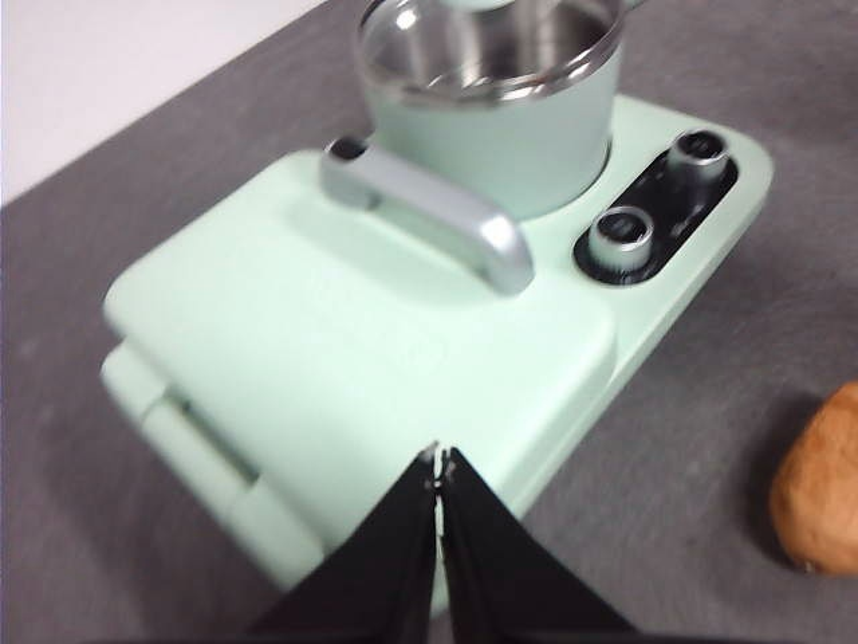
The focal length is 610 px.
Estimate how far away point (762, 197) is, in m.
0.36
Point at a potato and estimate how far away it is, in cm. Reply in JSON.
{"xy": [814, 489], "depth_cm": 26.9}
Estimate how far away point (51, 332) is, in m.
0.47
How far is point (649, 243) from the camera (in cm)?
33.1
